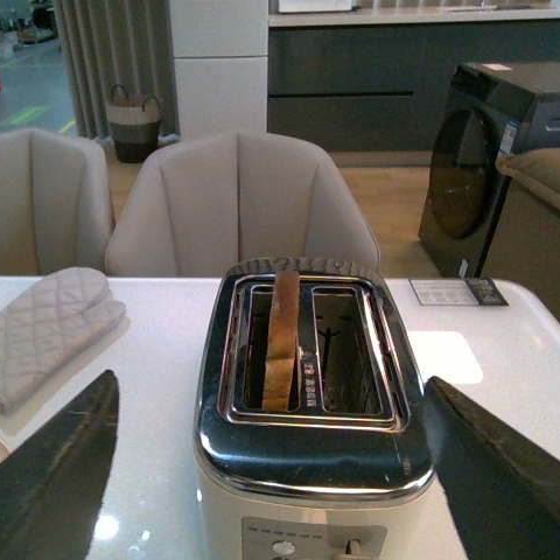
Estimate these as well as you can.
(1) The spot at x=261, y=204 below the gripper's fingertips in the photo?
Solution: no
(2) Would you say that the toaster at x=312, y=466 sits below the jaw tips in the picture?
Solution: yes
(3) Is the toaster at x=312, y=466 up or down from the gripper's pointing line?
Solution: down
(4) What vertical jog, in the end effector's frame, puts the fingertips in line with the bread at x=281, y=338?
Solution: 11.7 cm down
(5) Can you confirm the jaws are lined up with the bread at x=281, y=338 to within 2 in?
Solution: no
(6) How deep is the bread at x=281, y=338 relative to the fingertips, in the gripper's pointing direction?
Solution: 17.5 cm
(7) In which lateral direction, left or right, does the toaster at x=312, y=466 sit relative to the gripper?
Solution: right
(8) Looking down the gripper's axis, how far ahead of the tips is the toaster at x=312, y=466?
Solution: 10.1 cm
